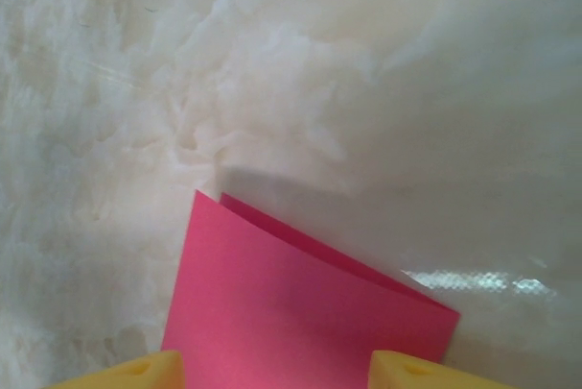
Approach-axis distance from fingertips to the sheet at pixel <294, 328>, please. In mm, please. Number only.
28

